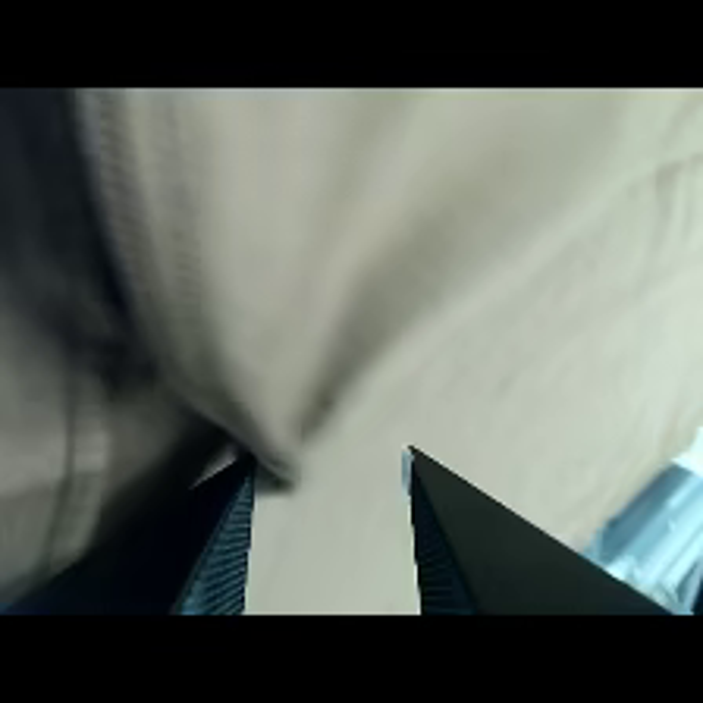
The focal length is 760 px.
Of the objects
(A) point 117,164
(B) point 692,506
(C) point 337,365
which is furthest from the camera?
(B) point 692,506

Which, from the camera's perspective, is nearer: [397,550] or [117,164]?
[117,164]

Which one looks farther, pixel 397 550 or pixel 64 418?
pixel 397 550

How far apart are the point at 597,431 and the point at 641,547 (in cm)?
24.8

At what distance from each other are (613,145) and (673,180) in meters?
0.08

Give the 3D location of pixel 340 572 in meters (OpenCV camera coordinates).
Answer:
(0.005, 0.077, 0.277)

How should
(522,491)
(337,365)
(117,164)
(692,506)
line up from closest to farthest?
(117,164) → (337,365) → (522,491) → (692,506)

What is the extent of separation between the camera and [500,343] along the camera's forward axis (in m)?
0.30

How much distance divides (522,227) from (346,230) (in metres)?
0.10

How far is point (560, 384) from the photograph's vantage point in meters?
0.36

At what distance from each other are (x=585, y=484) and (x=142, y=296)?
0.35 m

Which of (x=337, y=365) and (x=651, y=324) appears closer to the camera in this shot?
(x=337, y=365)

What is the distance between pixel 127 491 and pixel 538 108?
183 millimetres

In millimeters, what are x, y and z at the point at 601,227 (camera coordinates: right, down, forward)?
(117, -58, 322)

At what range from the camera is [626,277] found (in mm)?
364

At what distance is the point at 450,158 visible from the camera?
22.9cm

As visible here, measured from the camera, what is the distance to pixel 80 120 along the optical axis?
140 millimetres

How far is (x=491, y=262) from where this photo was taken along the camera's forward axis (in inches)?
10.54

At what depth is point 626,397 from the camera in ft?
1.42

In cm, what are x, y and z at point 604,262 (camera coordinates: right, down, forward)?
(12.4, -4.6, 33.9)

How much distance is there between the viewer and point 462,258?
0.832ft

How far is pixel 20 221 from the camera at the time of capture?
14.0 centimetres

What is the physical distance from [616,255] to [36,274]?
278mm
